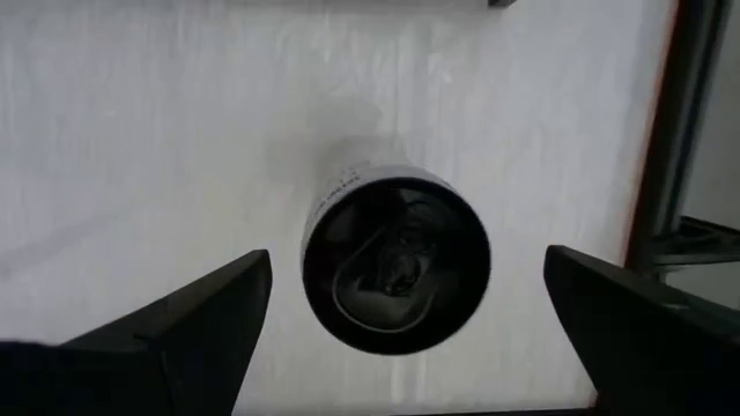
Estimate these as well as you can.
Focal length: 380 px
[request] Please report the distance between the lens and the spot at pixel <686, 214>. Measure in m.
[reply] Approximately 0.269 m.
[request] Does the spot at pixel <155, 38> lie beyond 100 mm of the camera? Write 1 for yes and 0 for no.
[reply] 1
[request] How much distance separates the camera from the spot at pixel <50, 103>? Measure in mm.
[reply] 229 mm.
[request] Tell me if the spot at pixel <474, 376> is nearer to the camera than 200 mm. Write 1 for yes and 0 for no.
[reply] 0
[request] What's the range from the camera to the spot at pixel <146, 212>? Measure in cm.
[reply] About 24.6 cm from the camera.
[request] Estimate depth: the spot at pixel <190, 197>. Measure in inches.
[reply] Maybe 9.7 in.
